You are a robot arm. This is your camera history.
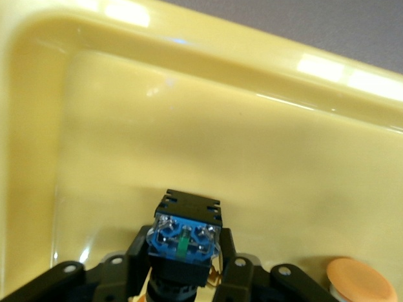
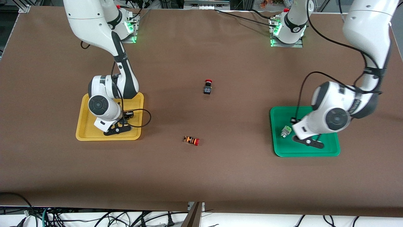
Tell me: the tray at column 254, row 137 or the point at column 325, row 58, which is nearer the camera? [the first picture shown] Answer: The point at column 325, row 58.
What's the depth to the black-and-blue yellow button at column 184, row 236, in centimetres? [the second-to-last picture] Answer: Approximately 13.0 cm.
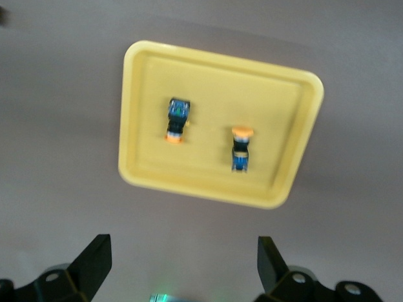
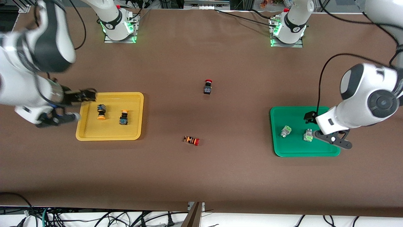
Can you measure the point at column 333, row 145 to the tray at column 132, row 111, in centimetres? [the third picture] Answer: Approximately 38.0 cm.
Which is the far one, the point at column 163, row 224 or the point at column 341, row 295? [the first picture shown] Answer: The point at column 341, row 295.
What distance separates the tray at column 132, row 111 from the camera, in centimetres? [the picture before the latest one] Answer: Approximately 45.4 cm.
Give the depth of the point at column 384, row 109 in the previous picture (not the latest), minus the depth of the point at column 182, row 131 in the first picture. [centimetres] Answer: 29.5 cm.
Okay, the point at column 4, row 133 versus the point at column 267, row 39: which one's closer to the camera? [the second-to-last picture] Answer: The point at column 267, row 39.
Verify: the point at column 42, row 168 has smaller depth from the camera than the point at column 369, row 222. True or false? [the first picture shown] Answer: True.
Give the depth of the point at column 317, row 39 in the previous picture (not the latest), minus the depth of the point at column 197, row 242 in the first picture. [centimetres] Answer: 27.1 cm.
